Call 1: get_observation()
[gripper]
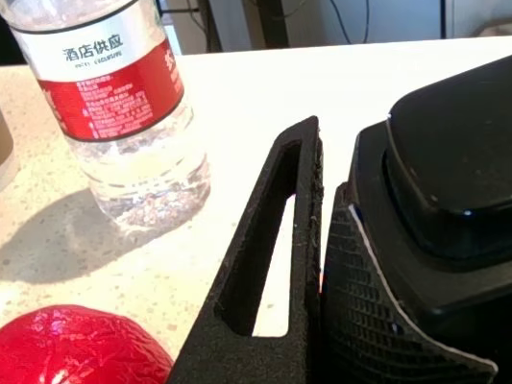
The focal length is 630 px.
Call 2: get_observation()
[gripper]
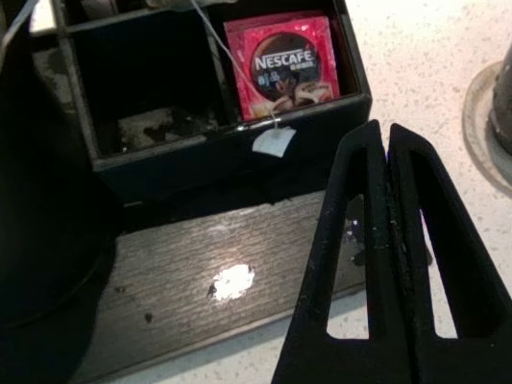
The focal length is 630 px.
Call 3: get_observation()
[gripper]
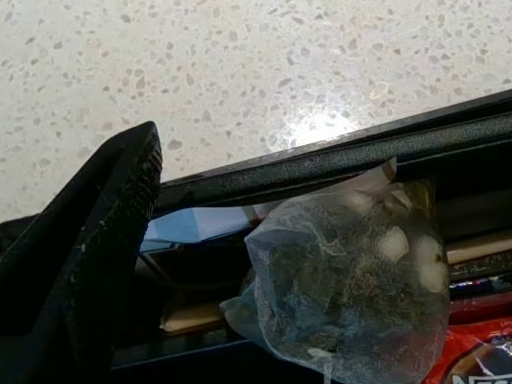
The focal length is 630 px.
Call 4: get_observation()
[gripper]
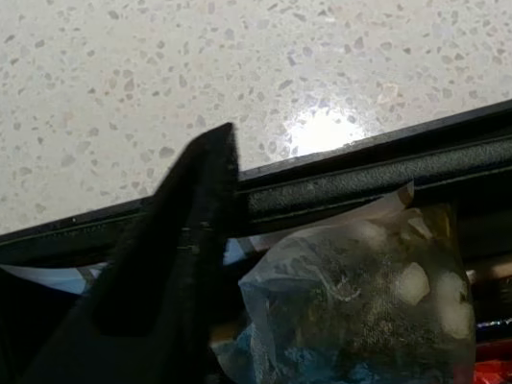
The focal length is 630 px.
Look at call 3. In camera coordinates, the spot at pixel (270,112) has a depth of 25 centimeters.
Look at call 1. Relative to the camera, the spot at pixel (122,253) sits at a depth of 33 centimeters.
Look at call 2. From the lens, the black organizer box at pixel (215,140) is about 35 centimeters away.
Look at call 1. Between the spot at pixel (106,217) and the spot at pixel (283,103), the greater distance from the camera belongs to the spot at pixel (283,103).
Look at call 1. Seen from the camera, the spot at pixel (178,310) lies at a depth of 30 centimeters.
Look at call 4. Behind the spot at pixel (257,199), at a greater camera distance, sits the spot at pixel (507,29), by 10 centimeters.
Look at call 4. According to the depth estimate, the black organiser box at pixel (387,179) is 13 centimeters from the camera.
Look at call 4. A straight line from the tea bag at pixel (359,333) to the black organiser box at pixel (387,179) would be 3 centimeters long.
